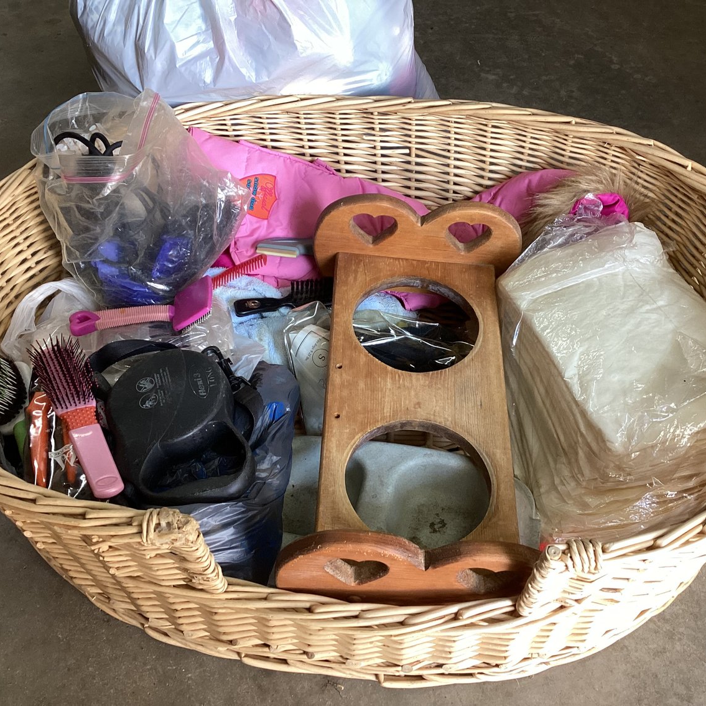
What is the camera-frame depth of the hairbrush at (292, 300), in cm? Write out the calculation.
Edges: (234, 303), (332, 290)
Real size across the line of sight ≈ 13.7 cm
Size in the image = √((332 − 234)² + (303 − 290)²) = 99 px
Focal length ≈ 840 px
Depth = focal length × real size ÷ size in the image = 840 × 13.7 ÷ 99 = 116.2 cm
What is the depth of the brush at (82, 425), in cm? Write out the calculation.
Edges: (50, 337), (113, 496)
Real size across the line of sight ≈ 18.3 cm
Size in the image = √((113 − 50)² + (496 − 337)²) = 171 px
Depth = focal length × real size ÷ size in the image = 840 × 18.3 ÷ 171 = 89.9 cm
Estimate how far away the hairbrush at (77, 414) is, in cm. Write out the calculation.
Edges: (50, 337), (114, 497)
Real size across the line of sight ≈ 18.3 cm
Size in the image = √((114 − 50)² + (497 − 337)²) = 172 px
Depth = focal length × real size ÷ size in the image = 840 × 18.3 ÷ 172 = 89.4 cm
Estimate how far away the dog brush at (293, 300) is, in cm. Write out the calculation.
Edges: (234, 303), (332, 291)
Real size across the line of sight ≈ 13.8 cm
Size in the image = √((332 − 234)² + (303 − 291)²) = 99 px
Depth = focal length × real size ÷ size in the image = 840 × 13.8 ÷ 99 = 117.1 cm
